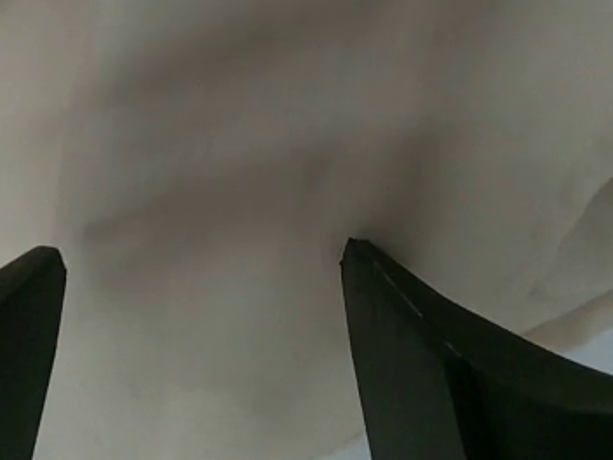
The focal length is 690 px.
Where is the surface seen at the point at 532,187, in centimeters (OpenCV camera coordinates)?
(5.0, -1.0, 16.1)

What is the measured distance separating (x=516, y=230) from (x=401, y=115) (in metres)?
0.04

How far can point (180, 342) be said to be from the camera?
0.21m

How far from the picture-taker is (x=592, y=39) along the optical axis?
142 mm

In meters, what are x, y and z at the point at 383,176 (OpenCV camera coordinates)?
(0.018, -0.013, 0.168)

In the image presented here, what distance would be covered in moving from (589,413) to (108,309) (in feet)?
0.60

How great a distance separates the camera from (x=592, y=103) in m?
0.15

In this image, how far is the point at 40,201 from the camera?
20.2 cm

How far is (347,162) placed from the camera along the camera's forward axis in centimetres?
16.9

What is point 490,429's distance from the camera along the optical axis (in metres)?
0.07

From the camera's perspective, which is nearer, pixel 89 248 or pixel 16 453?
pixel 16 453

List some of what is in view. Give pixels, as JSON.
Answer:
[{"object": "cloth", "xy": [223, 60]}]

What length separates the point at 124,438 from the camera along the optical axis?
9.64 inches

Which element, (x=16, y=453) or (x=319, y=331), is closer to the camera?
(x=16, y=453)

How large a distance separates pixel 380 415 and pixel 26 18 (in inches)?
5.20

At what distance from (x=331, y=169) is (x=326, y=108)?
0.65 inches

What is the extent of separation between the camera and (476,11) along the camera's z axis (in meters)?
0.14

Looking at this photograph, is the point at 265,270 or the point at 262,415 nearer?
the point at 265,270
